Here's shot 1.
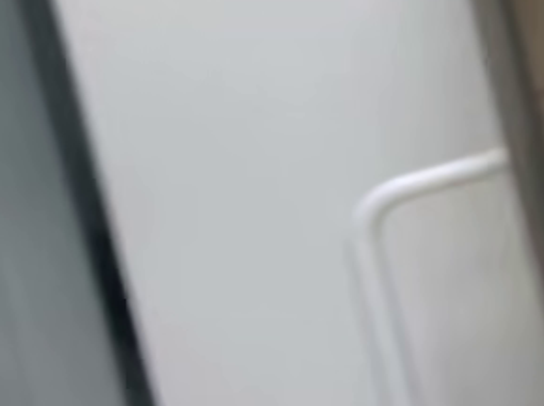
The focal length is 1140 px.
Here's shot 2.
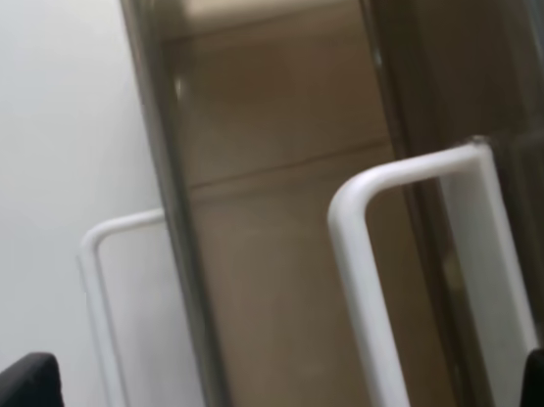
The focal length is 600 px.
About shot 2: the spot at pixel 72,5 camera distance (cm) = 26.6
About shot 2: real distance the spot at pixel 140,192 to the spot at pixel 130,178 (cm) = 0.8
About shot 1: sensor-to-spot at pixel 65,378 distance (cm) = 45.3
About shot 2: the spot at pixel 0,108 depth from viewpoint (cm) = 26.4
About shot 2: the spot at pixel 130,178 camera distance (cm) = 26.8
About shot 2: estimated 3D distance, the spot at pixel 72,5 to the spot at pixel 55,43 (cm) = 1.8
